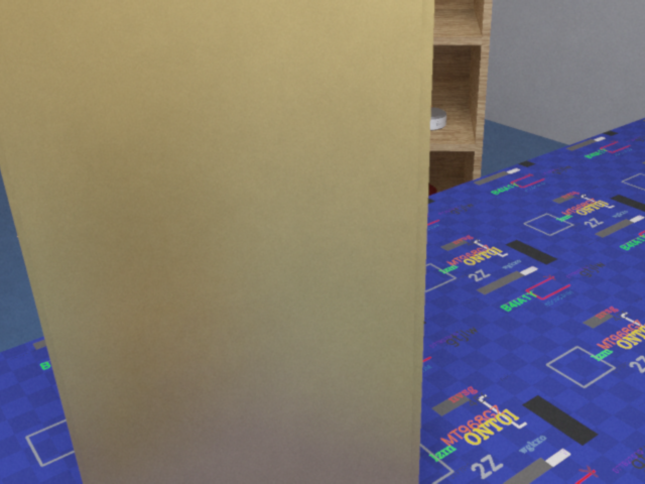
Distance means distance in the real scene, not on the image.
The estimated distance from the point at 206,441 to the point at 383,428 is 13.2 centimeters.
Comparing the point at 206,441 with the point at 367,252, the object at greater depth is the point at 206,441.
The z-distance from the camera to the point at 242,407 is 53.6 centimeters.
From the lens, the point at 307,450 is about 55.3 centimeters away.
